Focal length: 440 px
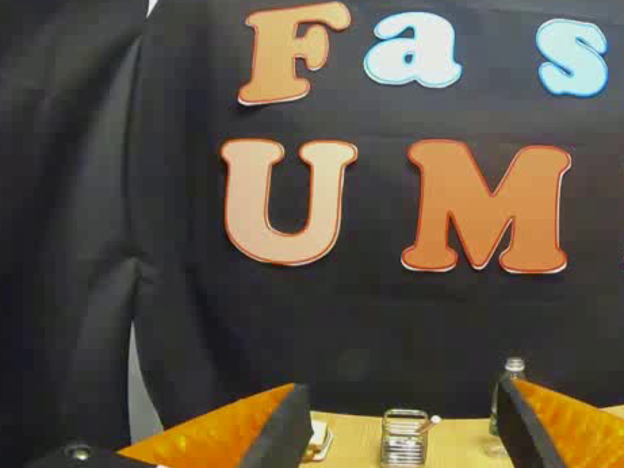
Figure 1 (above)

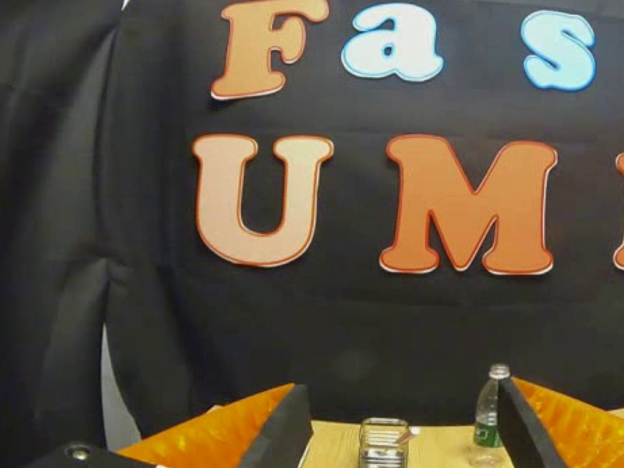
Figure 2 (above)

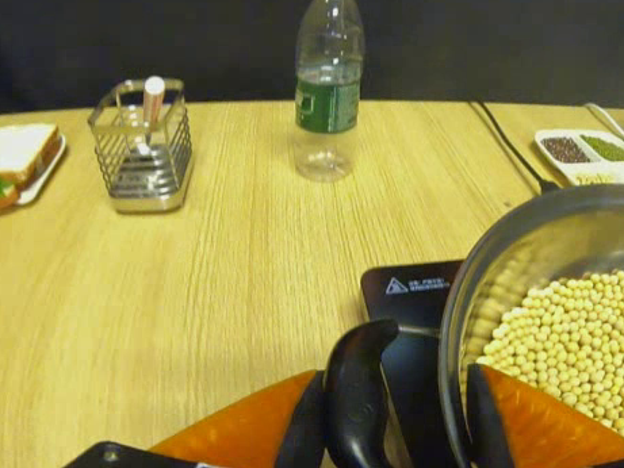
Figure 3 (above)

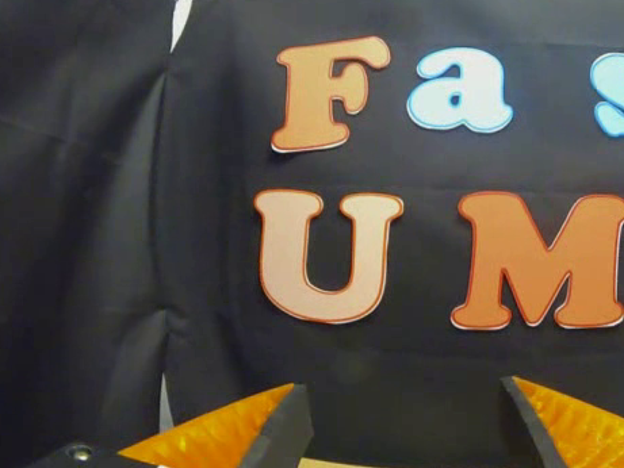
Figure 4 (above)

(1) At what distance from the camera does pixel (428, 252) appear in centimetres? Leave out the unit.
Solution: 85.5
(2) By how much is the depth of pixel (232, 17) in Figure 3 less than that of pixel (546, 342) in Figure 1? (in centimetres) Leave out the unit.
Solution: 29.5
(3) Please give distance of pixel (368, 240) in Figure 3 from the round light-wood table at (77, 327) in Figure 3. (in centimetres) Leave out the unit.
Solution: 25.8
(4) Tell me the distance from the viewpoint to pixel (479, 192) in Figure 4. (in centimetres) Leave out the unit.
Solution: 81.9
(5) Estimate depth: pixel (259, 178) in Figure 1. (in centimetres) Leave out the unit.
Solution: 98.8
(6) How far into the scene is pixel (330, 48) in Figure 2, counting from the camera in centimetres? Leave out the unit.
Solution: 88.3
